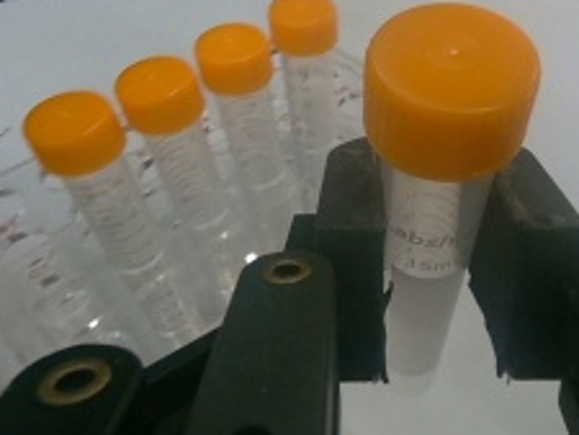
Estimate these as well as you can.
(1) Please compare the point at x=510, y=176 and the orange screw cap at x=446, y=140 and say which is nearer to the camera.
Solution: The orange screw cap at x=446, y=140
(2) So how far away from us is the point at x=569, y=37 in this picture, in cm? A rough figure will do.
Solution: 35 cm
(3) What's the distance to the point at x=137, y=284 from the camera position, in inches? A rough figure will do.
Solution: 7 in
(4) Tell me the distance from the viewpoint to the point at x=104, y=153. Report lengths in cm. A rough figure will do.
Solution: 14 cm
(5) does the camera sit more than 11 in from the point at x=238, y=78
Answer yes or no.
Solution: No
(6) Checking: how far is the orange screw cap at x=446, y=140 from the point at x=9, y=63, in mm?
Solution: 396 mm
